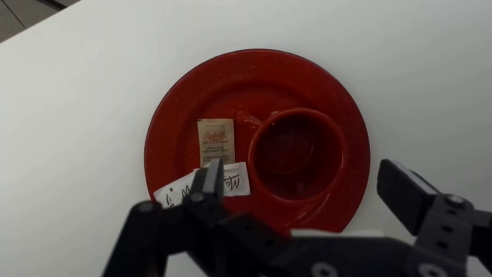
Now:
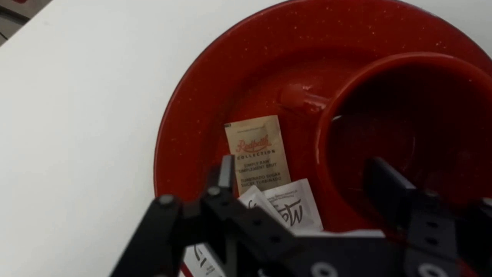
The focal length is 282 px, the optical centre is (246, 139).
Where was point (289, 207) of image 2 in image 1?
[231, 178]
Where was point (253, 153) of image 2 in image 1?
[213, 141]
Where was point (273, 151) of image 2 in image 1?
[227, 141]
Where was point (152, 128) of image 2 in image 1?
[144, 112]
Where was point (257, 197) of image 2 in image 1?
hidden
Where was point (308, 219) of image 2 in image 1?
[242, 187]
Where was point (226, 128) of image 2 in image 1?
[198, 122]
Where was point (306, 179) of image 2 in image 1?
[244, 162]
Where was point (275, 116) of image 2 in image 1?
[231, 119]
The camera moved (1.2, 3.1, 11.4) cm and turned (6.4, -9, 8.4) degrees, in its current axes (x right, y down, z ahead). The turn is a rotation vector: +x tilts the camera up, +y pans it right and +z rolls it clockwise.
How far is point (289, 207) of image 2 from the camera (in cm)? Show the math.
In image 1: (231, 178)
Lens distortion: small
Without the rotation = (231, 178) rotated by (-6.4, 9, -8.4) degrees = (284, 210)
Shift in x = 284 − 289 = -5 px, too small to triangulate
Estimated depth ≈ 22.1 cm
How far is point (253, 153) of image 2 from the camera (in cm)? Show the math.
In image 1: (213, 141)
Lens distortion: small
Without the rotation = (213, 141) rotated by (-6.4, 9, -8.4) degrees = (260, 174)
Shift in y = 174 − 153 = 21 px
Pixels from centre = 174 − 139 = 35 px
Depth = (focal length × move down − pixels from centre × move ahead) / shift = (282 × 3.1 − 35 × 11.4) / 21 = (874.2 − 399) / 21 = 475.2 / 21 = 22.6 cm
